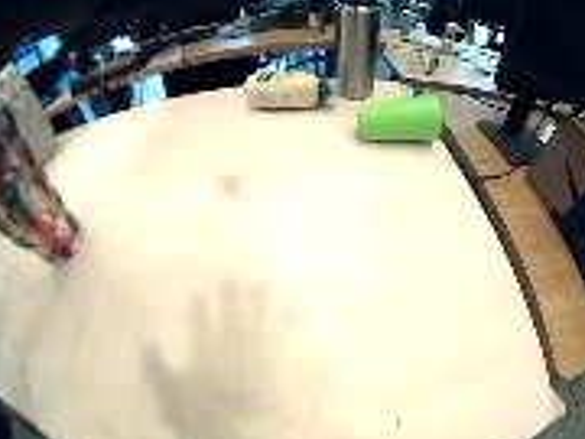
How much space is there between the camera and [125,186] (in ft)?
1.254

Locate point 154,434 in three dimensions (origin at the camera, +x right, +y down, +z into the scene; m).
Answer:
(-0.138, 0.202, 0.170)

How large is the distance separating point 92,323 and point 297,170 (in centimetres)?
34.4

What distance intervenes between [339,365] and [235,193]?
0.250 m

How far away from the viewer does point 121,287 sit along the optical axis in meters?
0.267

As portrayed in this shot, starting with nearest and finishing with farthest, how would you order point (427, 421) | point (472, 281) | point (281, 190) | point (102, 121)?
point (427, 421) < point (472, 281) < point (281, 190) < point (102, 121)

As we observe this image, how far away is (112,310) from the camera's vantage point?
250mm

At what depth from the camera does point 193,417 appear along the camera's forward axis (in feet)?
0.598

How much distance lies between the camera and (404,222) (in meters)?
0.306

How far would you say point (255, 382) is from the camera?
203mm

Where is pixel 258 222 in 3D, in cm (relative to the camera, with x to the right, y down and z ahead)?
(-4.2, 0.4, 31.0)

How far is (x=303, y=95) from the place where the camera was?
0.463 m

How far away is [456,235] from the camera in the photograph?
289 mm

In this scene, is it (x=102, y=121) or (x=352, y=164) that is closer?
(x=352, y=164)

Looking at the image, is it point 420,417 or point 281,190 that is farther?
point 281,190

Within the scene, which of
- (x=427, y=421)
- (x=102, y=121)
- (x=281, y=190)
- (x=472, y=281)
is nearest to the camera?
(x=427, y=421)

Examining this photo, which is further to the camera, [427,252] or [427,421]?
[427,252]

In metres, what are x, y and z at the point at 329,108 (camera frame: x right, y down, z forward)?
(0.070, -0.217, 0.469)

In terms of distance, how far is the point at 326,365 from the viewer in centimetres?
21.0

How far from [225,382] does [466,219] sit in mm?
358

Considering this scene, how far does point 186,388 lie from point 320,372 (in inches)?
5.16

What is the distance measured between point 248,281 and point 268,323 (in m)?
0.053

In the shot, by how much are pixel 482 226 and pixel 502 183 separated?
0.612 feet
